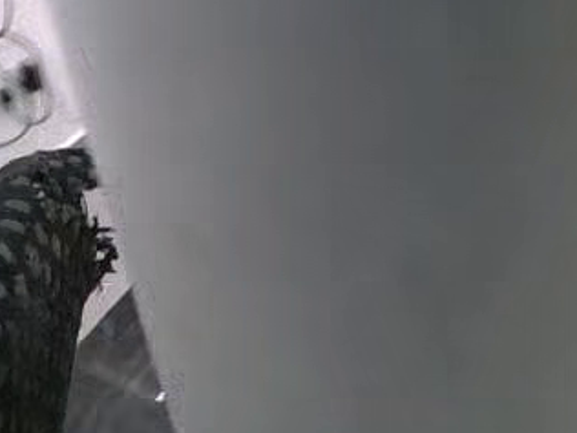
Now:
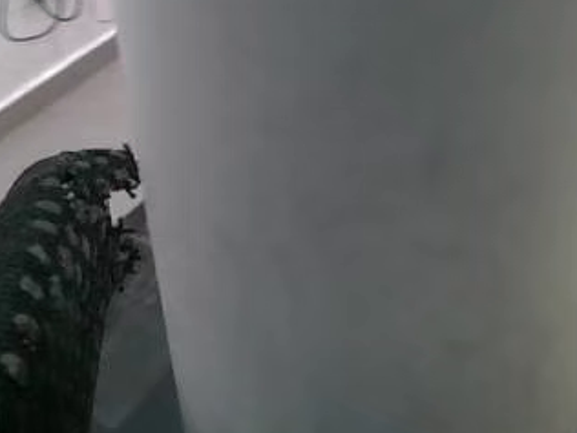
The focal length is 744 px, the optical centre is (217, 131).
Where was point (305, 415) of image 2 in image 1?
out of view
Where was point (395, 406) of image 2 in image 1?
out of view
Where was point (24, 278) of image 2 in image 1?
on the gripper
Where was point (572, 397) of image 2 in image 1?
out of view
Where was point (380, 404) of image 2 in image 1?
out of view
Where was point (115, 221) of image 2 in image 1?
on the gripper
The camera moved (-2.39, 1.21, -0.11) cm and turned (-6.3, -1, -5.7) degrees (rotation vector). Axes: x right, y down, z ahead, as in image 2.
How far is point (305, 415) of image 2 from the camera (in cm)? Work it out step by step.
In image 1: out of view, so can't triangulate
Depth ≈ 5.7 cm
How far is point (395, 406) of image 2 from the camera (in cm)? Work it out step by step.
In image 1: out of view, so can't triangulate
Depth ≈ 5.5 cm
